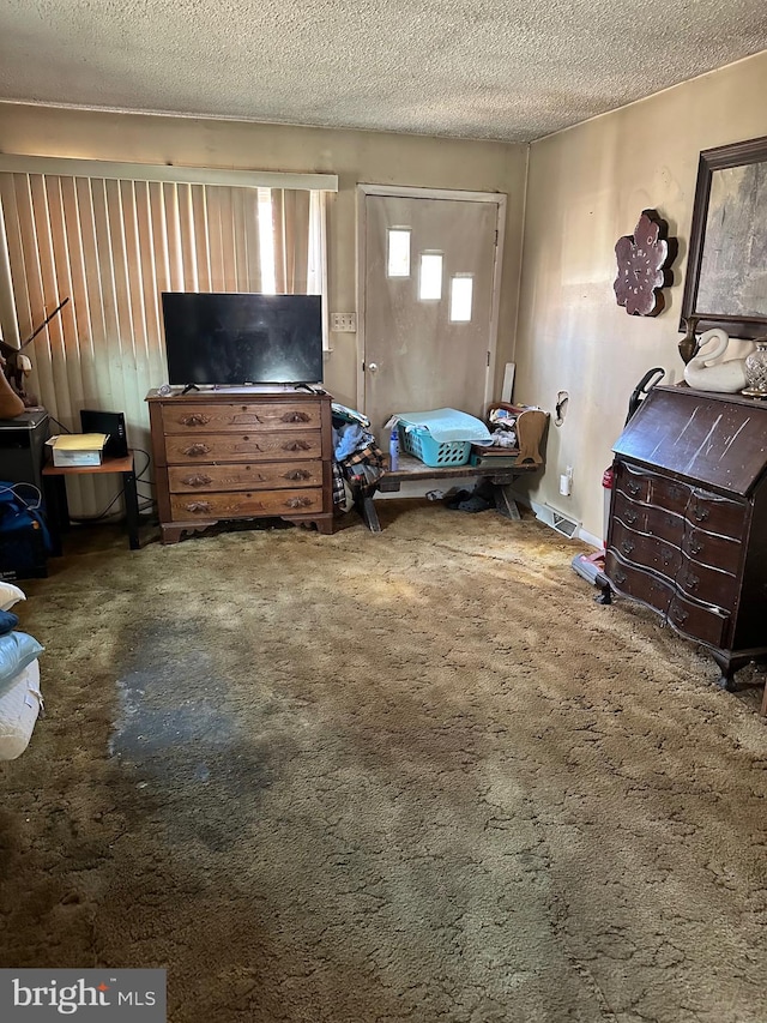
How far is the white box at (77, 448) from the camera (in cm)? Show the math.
Endpoints: (47, 442), (106, 442)
Actual size ≈ 31.4 cm
Size in pixels = 106 - 47 = 59 px
Focal length ≈ 720 px
Depth = focal length * actual size / size in pixels = 720 * 31.4 / 59 = 383.2 cm
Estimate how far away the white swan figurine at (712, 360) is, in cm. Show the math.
Endpoints: (717, 328), (717, 393)
Actual size ≈ 26.1 cm
Size in pixels = 393 - 328 = 65 px
Depth = focal length * actual size / size in pixels = 720 * 26.1 / 65 = 289.1 cm
